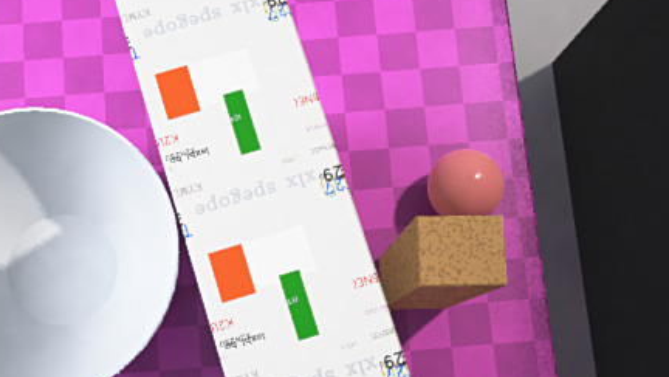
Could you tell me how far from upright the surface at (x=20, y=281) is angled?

90°.

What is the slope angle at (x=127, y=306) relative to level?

45°.

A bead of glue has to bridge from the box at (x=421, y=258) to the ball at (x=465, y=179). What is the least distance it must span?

1.7 cm.

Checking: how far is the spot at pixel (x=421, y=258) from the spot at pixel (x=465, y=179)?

11.3 cm.

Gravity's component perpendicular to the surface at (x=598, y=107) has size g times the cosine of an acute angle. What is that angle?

90°.

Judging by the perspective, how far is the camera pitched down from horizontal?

77°.

